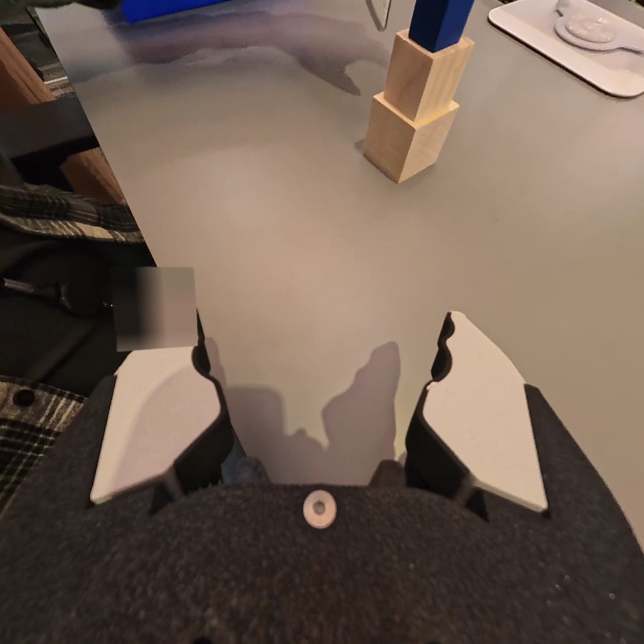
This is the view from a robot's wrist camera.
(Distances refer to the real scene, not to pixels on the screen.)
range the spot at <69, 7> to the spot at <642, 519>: 30.7 inches
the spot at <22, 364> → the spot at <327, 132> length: 12.8 inches
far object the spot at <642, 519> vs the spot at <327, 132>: the spot at <327, 132>
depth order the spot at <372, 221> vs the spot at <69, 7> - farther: the spot at <69, 7>
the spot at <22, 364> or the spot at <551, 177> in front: the spot at <22, 364>
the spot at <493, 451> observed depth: 2.5 inches
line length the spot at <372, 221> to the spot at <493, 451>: 8.3 inches
